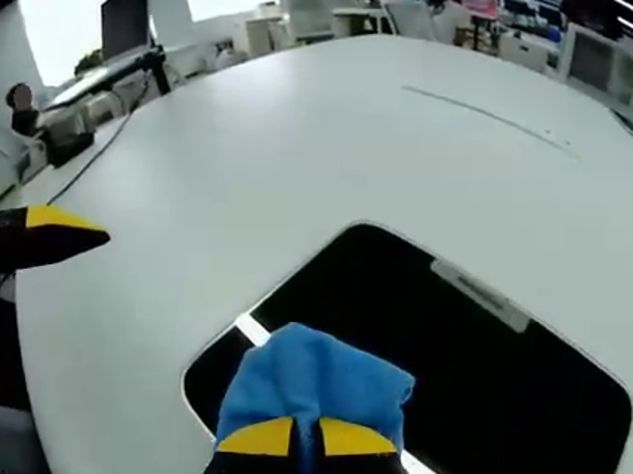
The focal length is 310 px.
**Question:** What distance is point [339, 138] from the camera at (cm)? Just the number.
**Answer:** 31.7

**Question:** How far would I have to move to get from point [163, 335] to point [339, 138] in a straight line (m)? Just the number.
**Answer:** 0.252

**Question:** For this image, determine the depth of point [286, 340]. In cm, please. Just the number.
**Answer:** 13.0

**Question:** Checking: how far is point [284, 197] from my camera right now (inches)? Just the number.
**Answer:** 9.8

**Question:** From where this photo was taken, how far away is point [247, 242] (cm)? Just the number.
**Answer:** 21.5

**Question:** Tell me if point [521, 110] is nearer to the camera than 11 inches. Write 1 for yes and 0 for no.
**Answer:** 0

